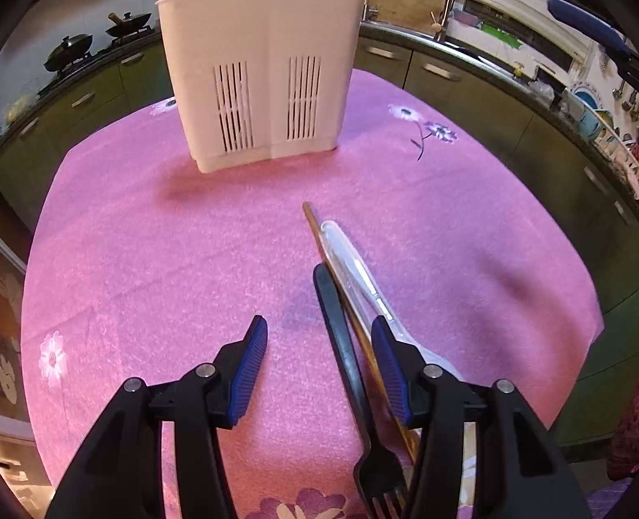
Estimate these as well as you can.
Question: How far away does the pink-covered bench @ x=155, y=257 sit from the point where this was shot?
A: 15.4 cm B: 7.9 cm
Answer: A

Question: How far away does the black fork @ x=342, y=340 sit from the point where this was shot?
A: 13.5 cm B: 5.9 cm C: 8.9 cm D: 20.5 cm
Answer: A

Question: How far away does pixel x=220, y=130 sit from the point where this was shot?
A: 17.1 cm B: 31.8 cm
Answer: A

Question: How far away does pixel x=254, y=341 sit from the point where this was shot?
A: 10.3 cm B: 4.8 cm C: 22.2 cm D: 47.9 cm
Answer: A

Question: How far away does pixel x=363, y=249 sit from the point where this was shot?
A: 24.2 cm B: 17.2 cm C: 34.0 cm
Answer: B

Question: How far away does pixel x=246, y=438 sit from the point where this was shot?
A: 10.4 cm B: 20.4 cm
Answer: A

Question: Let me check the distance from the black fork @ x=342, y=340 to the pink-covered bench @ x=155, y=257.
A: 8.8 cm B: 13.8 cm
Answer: B

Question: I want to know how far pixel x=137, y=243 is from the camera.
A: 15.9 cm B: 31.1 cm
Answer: A

